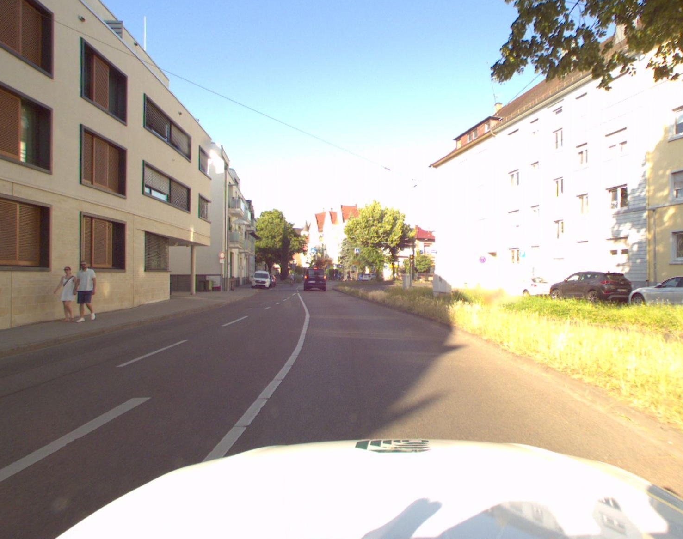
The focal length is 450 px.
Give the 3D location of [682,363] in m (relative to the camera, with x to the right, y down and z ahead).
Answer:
(4.57, 1.25, 5.55)

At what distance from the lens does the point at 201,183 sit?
30060mm

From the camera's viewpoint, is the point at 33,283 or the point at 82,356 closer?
the point at 82,356

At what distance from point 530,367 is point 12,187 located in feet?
47.2

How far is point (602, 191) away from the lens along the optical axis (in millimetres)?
25014

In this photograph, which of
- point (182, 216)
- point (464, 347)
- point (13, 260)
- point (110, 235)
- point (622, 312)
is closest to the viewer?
point (464, 347)

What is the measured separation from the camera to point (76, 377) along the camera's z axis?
7.66 m

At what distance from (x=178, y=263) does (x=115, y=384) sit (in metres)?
33.0

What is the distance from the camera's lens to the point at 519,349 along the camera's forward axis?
24.5ft

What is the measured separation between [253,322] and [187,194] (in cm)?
1489

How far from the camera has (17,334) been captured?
12.6 meters

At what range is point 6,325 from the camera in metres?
13.4

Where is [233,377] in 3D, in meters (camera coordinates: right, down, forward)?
(-1.59, 1.61, 7.01)

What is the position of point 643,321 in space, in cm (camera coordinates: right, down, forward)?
(818, 139, 1133)

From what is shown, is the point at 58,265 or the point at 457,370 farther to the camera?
the point at 58,265

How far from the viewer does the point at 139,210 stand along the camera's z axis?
68.4ft

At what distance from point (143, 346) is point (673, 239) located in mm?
23286

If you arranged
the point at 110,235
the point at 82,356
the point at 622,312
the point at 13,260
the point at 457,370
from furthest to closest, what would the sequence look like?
the point at 110,235 → the point at 13,260 → the point at 622,312 → the point at 82,356 → the point at 457,370

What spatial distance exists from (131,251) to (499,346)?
17.0 meters

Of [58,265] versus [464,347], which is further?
[58,265]

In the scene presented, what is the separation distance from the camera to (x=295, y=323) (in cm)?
1425

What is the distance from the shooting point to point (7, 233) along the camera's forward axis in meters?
13.7

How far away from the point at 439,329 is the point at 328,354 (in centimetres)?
407
